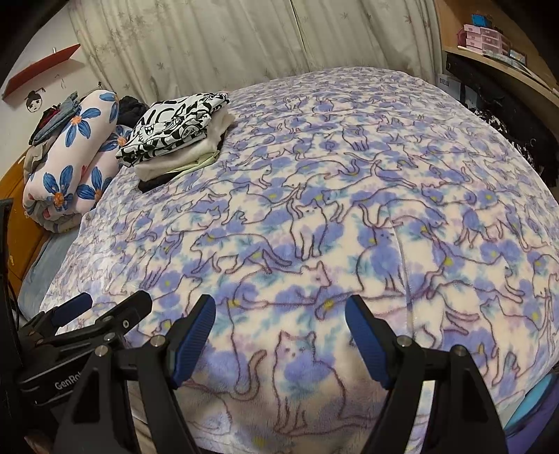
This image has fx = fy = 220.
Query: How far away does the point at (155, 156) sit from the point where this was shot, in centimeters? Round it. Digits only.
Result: 47
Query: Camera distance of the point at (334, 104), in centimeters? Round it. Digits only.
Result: 55
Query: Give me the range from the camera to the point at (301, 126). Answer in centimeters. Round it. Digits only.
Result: 50
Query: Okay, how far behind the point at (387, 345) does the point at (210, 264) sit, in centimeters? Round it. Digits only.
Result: 20
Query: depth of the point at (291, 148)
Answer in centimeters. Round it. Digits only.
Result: 44
